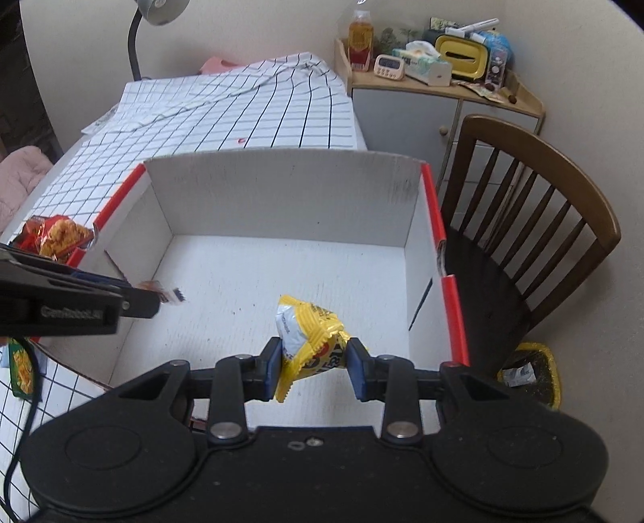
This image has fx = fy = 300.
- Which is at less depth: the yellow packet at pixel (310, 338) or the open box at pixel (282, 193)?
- The yellow packet
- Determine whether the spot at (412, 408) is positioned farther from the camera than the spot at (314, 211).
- No
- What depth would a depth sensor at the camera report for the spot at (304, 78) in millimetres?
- 658 mm
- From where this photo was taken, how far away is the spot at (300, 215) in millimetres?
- 301 mm
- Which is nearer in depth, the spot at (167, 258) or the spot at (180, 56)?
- The spot at (167, 258)
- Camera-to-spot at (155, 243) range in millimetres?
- 303 mm
